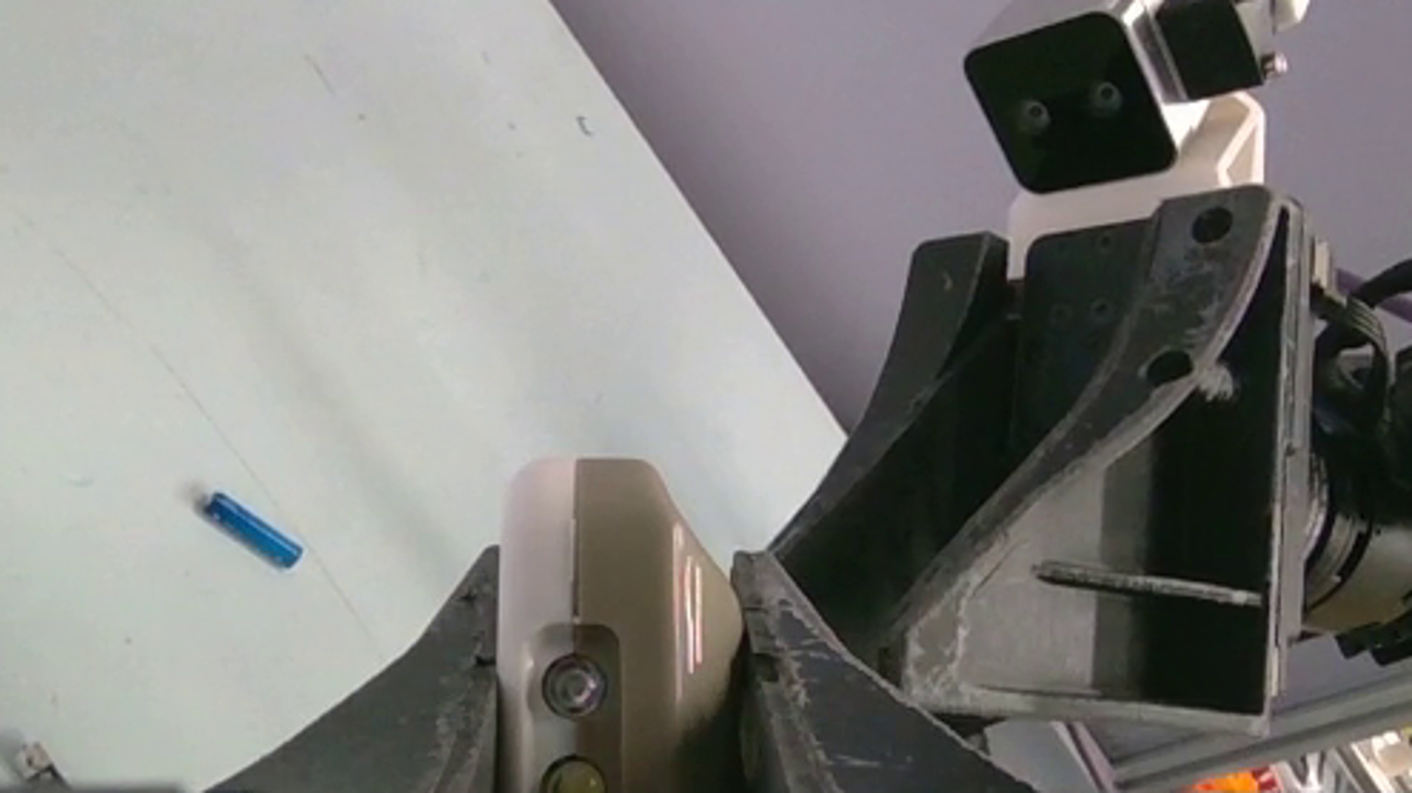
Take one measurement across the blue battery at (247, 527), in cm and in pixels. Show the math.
Physical span ≈ 4.3 cm
Endpoints: (208, 500), (295, 560)
Span in the image = √((295 − 208)² + (560 − 500)²) = 106 px
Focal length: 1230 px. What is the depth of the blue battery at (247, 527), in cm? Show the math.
Distance from the camera = focal length × physical span ÷ span in the image = 1230 × 4.3 ÷ 106 = 49.9 cm
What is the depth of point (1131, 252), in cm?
25.2
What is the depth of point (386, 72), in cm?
70.3
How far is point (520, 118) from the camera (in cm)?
77.6
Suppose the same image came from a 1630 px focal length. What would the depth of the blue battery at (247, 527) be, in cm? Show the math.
Distance from the camera = focal length × physical span ÷ span in the image = 1630 × 4.3 ÷ 106 = 66.1 cm
